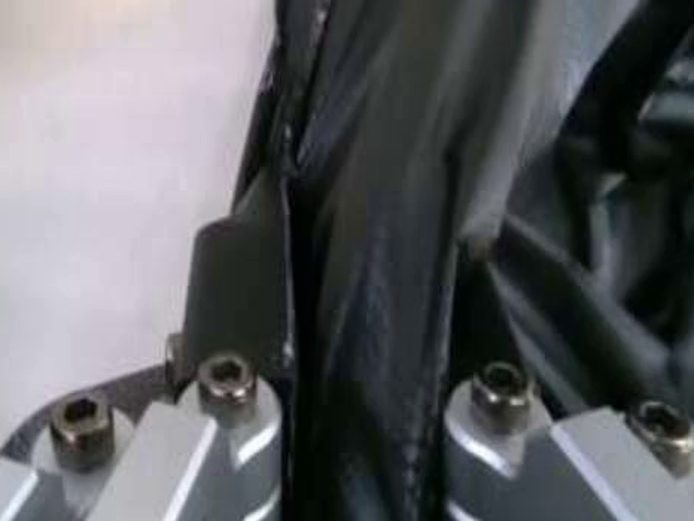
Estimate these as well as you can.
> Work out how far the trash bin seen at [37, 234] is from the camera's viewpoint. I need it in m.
0.481
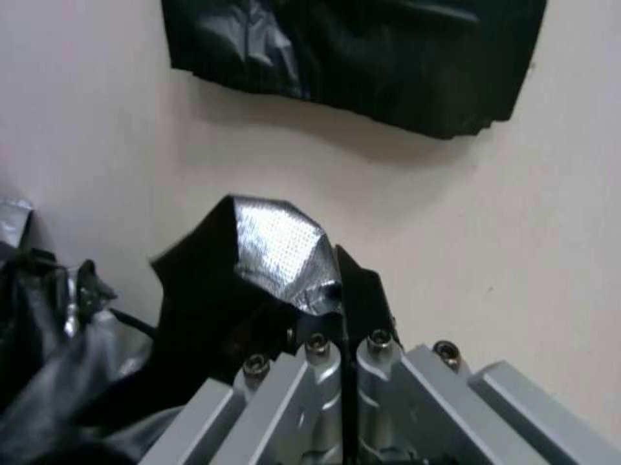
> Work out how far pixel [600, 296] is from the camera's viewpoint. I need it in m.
0.348
